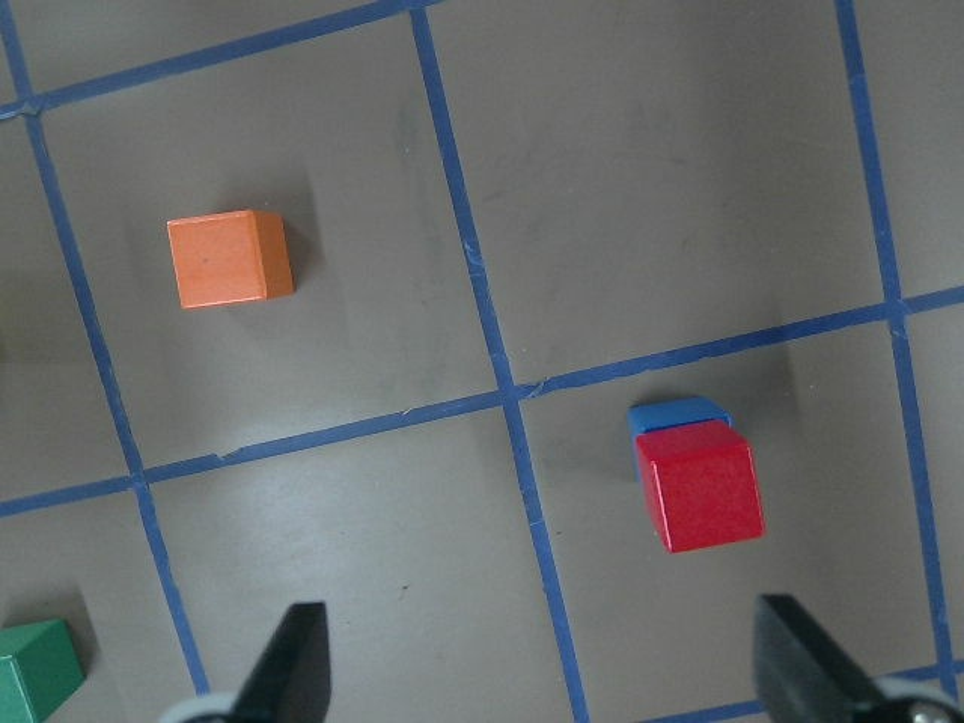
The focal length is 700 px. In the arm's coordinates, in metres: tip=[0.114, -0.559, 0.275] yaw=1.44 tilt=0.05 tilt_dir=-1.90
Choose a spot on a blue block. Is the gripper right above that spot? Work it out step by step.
Blue block: pixel (648, 417)
Where the gripper would land: (529, 417)
Error right in the image ≈ 0.069 m
Error up in the image ≈ 0.003 m
Image right, in the arm's axes = (cos(yaw), sin(yaw)) = (cos(1.44), sin(1.44)) = (0.130, 0.991)
Image up, in the arm's axes = (-sin(yaw), cos(yaw)) = (-0.991, 0.130)
Move = error right * image right + error up * image up = 0.069 * (0.130, 0.991) + 0.003 * (-0.991, 0.130) = (0.006, 0.069) m
New position = tip + move = (0.114, -0.559) + (0.006, 0.069) = (0.120, -0.490) m
Distance to move = sqrt(0.006^2 + 0.069^2) = 0.069 m
Lined up (within 0.02 m)? 0.069 >= 0.02, so no
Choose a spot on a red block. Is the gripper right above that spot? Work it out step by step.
Red block: pixel (698, 470)
Where the gripper would land: (529, 417)
Error right in the image ≈ 0.081 m
Error up in the image ≈ -0.011 m
Image right, in the arm's axes = (cos(yaw), sin(yaw)) = (cos(1.44), sin(1.44)) = (0.130, 0.991)
Image up, in the arm's axes = (-sin(yaw), cos(yaw)) = (-0.991, 0.130)
Move = error right * image right + error up * image up = 0.081 * (0.130, 0.991) + (-0.011) * (-0.991, 0.130) = (0.021, 0.079) m
New position = tip + move = (0.114, -0.559) + (0.021, 0.079) = (0.135, -0.480) m
Distance to move = sqrt(0.021^2 + 0.079^2) = 0.082 m
Lined up (within 0.02 m)? 0.082 >= 0.02, so no
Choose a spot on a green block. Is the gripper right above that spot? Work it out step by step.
Green block: pixel (41, 674)
Where the gripper would land: (529, 417)
Error right in the image ≈ -0.313 m
Error up in the image ≈ -0.158 m
Image right, in the arm's axes = (cos(yaw), sin(yaw)) = (cos(1.44), sin(1.44)) = (0.130, 0.991)
Image up, in the arm's axes = (-sin(yaw), cos(yaw)) = (-0.991, 0.130)
Move = error right * image right + error up * image up = -0.313 * (0.130, 0.991) + (-0.158) * (-0.991, 0.130) = (0.116, -0.331) m
New position = tip + move = (0.114, -0.559) + (0.116, -0.331) = (0.230, -0.890) m
Distance to move = sqrt(0.116^2 + (-0.331)^2) = 0.351 m
Lined up (within 0.02 m)? 0.351 >= 0.02, so no
